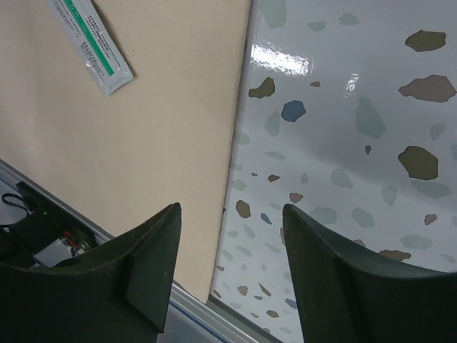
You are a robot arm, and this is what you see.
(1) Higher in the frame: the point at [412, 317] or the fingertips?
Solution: The fingertips.
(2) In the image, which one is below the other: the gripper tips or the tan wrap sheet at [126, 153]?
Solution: The gripper tips.
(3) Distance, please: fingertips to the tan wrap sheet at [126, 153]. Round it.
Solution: 17 centimetres.
